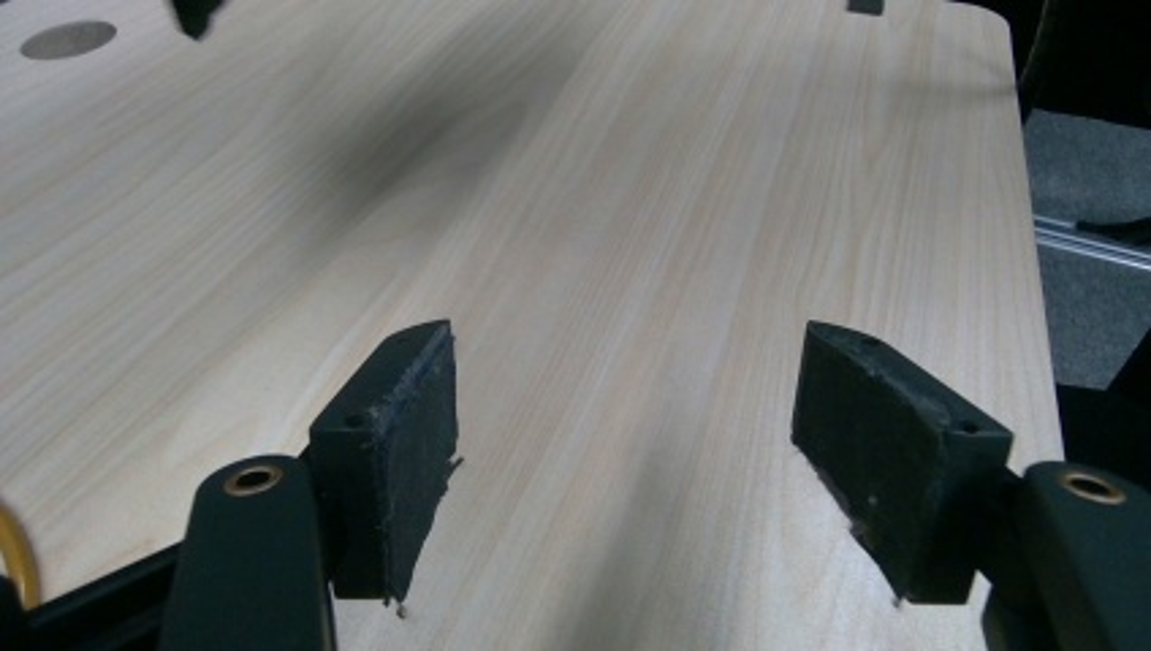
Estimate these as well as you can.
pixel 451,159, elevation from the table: 0 mm
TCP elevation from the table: 71 mm
